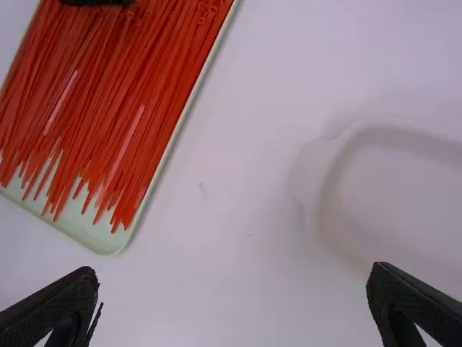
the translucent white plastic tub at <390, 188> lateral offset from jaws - right 15.1 cm
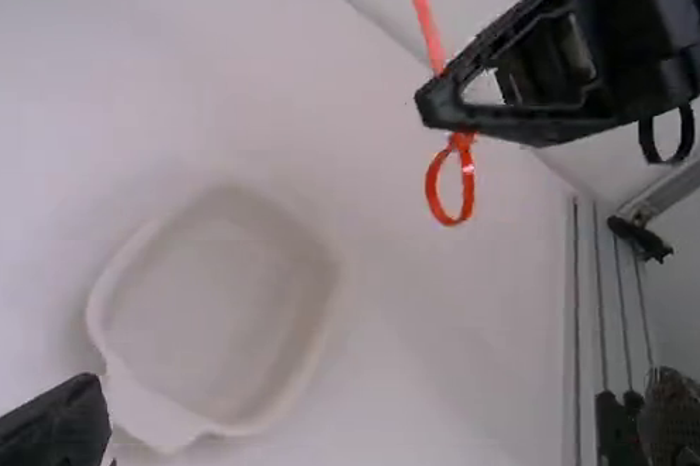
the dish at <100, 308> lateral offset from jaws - left 16.0 cm
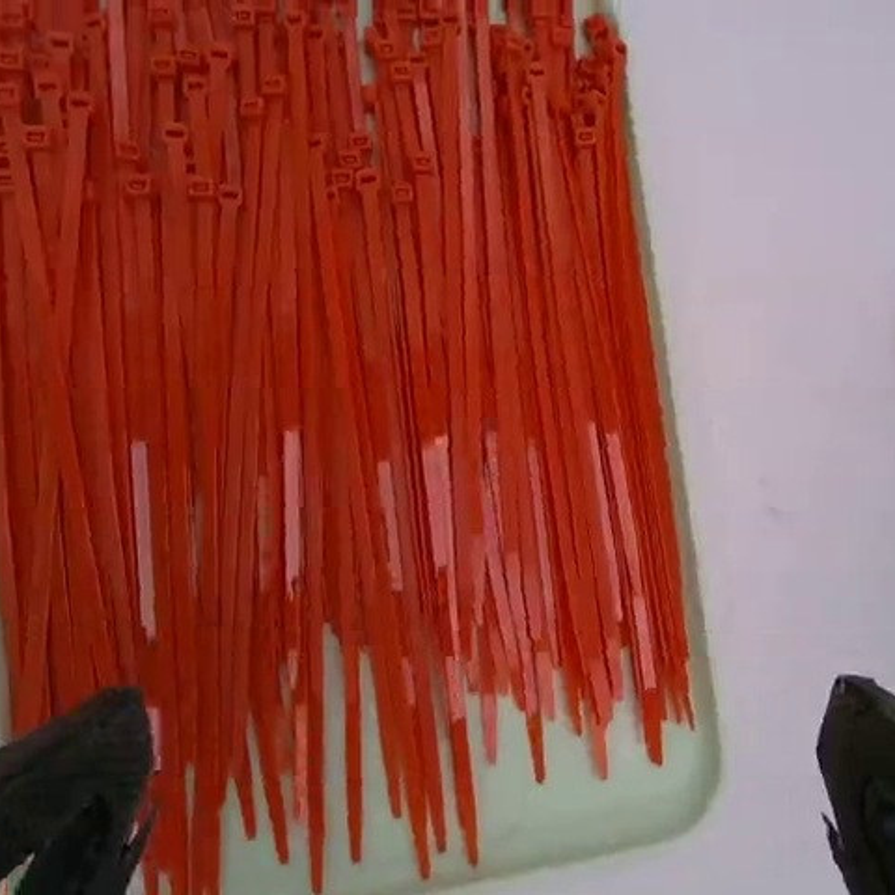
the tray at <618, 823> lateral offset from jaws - right 5.3 cm
